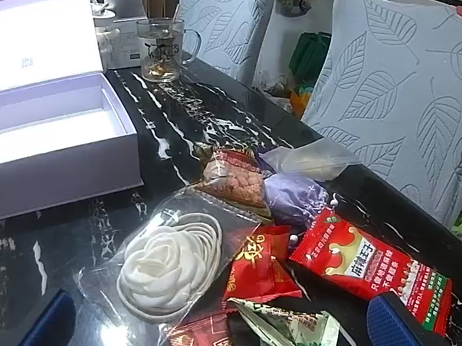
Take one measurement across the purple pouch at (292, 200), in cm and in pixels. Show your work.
Real span: about 5.0 cm
Edges: (266, 193), (322, 209)
Span in the image = sqrt((322 - 266)^2 + (209 - 193)^2) = 58 px
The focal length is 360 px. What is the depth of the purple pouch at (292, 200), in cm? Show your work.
Distance = focal length * real span / span in the image = 360 * 5.0 / 58 = 31.0 cm
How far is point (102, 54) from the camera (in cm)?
57.3
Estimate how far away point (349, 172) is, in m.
0.386
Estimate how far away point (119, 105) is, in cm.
38.6
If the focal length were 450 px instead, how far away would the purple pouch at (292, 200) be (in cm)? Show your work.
Distance = focal length * real span / span in the image = 450 * 5.0 / 58 = 38.8 cm
